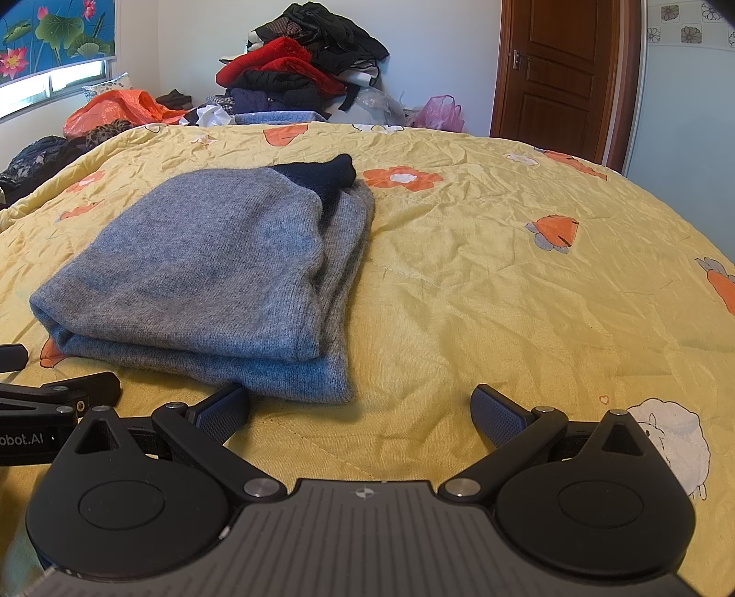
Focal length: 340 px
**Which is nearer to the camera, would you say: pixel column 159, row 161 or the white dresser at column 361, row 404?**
white dresser not found

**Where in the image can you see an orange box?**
no orange box in view

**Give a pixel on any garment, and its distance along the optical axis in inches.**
column 206, row 271, 7.1in

